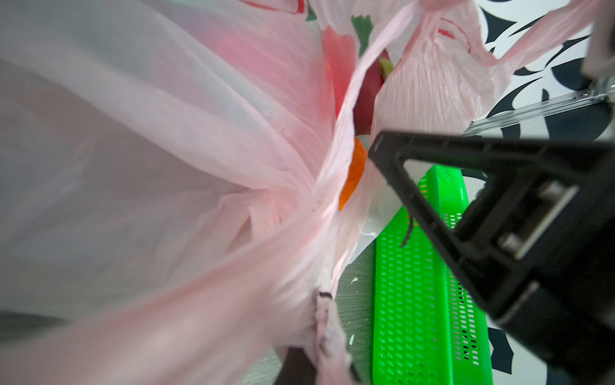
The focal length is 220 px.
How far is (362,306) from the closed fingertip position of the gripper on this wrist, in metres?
0.219

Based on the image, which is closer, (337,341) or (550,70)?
(337,341)

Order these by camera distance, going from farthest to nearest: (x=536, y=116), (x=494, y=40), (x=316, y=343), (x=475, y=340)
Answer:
(x=536, y=116), (x=494, y=40), (x=475, y=340), (x=316, y=343)

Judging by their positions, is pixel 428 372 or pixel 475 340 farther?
pixel 475 340

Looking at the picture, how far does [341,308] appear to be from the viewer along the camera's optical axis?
249 mm

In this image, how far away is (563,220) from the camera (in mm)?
64

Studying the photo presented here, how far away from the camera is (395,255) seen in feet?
0.951

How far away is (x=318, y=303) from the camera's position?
0.284ft

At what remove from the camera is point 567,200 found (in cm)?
6.5

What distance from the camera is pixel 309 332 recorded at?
7.3 cm

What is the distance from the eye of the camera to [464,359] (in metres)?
0.379

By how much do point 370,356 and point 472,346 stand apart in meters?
0.245

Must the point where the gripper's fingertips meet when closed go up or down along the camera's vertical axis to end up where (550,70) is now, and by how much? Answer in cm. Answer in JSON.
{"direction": "up", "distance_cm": 37.3}

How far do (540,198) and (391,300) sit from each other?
24.5 cm

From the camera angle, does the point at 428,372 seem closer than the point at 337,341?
No

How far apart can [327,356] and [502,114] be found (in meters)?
1.055

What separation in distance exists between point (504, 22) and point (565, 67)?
285mm

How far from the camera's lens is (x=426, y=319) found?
0.233 meters

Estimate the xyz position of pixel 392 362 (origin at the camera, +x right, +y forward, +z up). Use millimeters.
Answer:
(94, 251, -193)

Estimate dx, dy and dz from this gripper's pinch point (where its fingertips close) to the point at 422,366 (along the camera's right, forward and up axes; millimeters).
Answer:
(115, 130, -127)

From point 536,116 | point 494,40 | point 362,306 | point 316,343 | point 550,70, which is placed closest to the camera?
point 316,343

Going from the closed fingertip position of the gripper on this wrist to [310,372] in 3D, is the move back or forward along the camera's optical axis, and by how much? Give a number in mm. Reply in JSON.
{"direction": "back", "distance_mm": 34}

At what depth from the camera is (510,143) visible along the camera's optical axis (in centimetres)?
8.1

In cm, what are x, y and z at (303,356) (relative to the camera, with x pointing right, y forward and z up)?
(-0.3, 6.4, -4.7)

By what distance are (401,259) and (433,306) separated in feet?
0.199

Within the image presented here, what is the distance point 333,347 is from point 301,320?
16mm

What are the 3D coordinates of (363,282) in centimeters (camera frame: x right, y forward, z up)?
(6.9, 29.1, -12.2)
